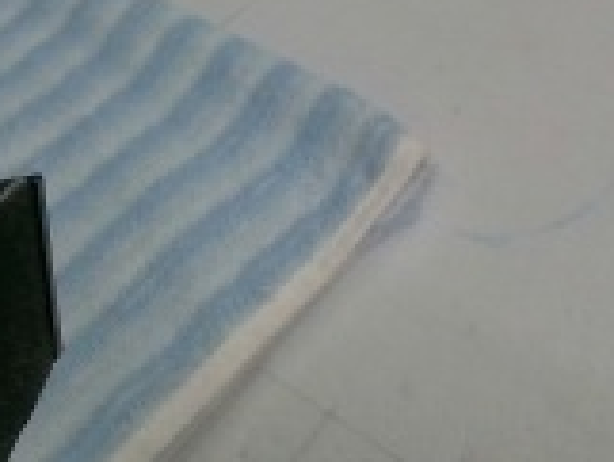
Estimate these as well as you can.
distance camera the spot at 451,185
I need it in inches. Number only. 9.0
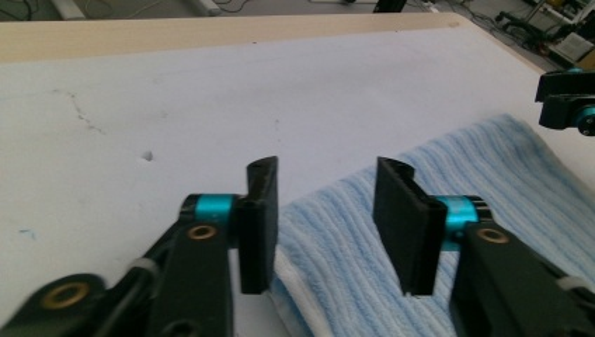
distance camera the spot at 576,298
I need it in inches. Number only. 2.2
